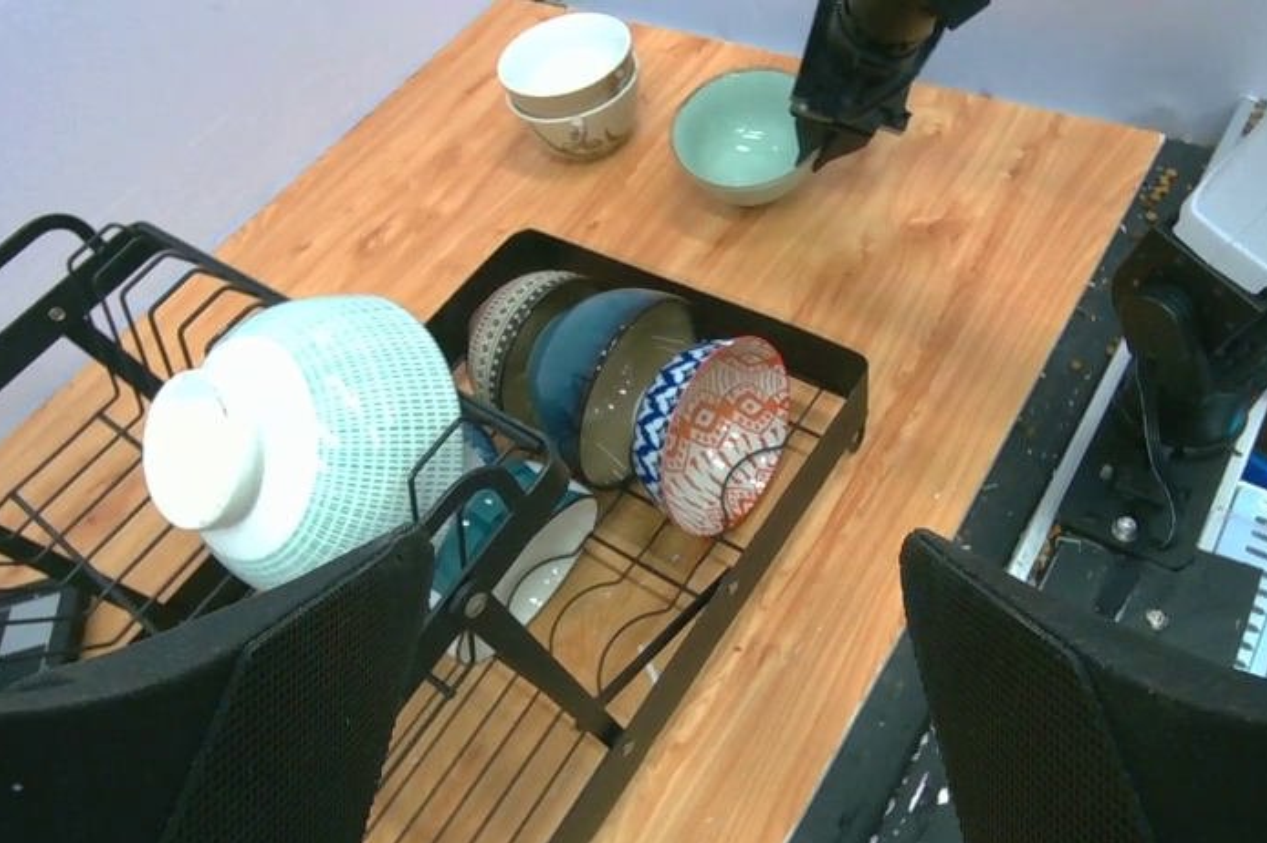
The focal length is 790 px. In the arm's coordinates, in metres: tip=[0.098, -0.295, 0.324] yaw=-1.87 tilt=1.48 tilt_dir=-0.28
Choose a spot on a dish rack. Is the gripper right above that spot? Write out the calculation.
Dish rack: pixel (508, 798)
Where the gripper would land: (775, 826)
Gap right in the image ≈ -0.146 m
Gap up in the image ≈ 0.016 m
Image right, in the arm's axes = (cos(yaw), sin(yaw)) = (cos(-1.87), sin(-1.87)) = (-0.295, -0.956)
Image up, in the arm's axes = (-sin(yaw), cos(yaw)) = (0.956, -0.295)
Move = gap right × image right + gap up × image up = -0.146 × (-0.295, -0.956) + 0.016 × (0.956, -0.295) = (0.058, 0.135) m
Target = tip + move = (0.098, -0.295) + (0.058, 0.135) = (0.156, -0.160) m
Distance to move = √(0.058² + 0.135²) = 0.147 m
Lined up (within 0.02 m)? 0.147 ≥ 0.02, so no
